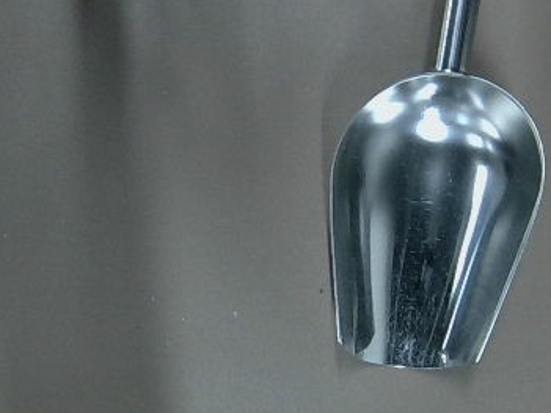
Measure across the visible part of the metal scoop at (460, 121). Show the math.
Real span ~ 7.8 cm
Edges: (380, 92), (544, 152)
Apparent span = sqrt((544 - 380)**2 + (152 - 92)**2) = 175 px
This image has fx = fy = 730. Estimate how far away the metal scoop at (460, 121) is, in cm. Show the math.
Distance from the camera = focal length * real span / apparent span = 730 * 7.8 / 175 = 32.5 cm
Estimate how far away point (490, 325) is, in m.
0.344
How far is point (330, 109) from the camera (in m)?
0.370
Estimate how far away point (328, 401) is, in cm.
37.1
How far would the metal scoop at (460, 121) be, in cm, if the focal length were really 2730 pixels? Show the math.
Distance from the camera = focal length * real span / apparent span = 2730 * 7.8 / 175 = 121.7 cm
